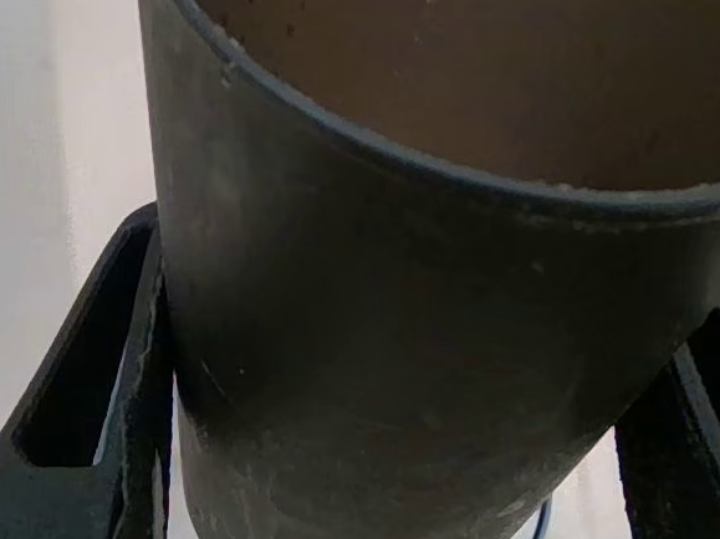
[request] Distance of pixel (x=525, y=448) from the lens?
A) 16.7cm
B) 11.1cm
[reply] B
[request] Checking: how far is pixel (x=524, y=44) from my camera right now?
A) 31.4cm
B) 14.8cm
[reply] B
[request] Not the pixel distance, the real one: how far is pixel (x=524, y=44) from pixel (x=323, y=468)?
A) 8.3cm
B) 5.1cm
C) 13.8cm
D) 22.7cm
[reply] A
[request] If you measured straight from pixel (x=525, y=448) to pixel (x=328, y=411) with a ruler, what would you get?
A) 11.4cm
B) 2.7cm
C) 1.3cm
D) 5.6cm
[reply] B
